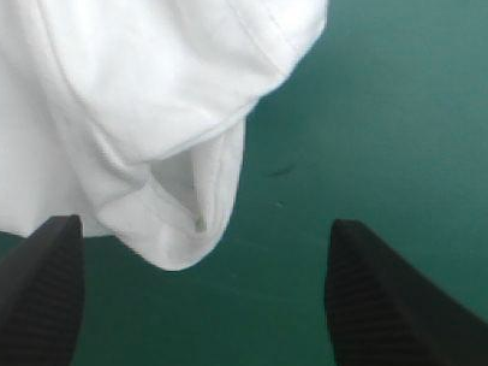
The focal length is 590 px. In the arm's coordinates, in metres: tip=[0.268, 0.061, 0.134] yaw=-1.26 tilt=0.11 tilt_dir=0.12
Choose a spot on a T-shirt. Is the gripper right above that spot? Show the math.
T-shirt: at (58, 24)
Going straight down, the gripper lands at: (201, 176)
Offset right in the image ≈ -0.035 m
Offset up in the image ≈ 0.044 m
Image right, in the arm's axes = (cos(yaw), sin(yaw)) = (cos(-1.26), sin(-1.26)) = (0.306, -0.952)
Image up, in the arm's axes = (-sin(yaw), cos(yaw)) = (0.952, 0.306)
Move = offset right * image right + offset up * image up = -0.035 * (0.306, -0.952) + 0.044 * (0.952, 0.306) = (0.031, 0.047) m
New position = tip + move = (0.268, 0.061) + (0.031, 0.047) = (0.299, 0.108) m
Length of the move = sqrt(0.031^2 + 0.047^2) = 0.056 m
Lined up (within 0.02 m)? 0.056 >= 0.02, so no
